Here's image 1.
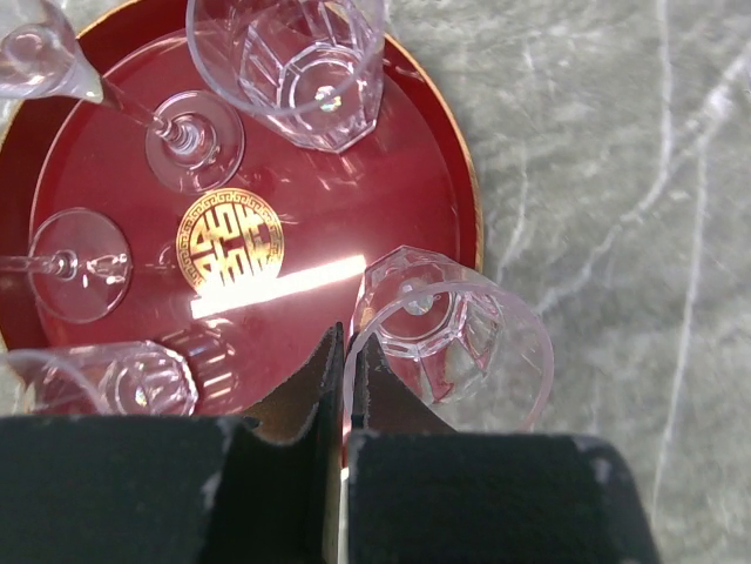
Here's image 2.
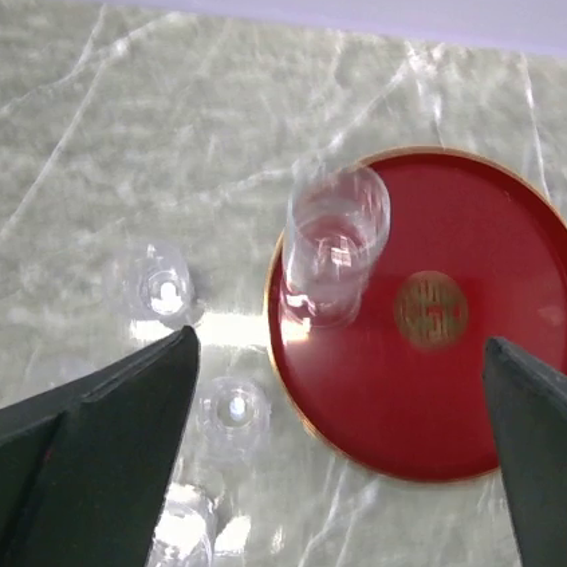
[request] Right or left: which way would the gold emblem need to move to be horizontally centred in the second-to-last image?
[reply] right
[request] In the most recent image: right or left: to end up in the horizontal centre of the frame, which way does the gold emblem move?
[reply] left
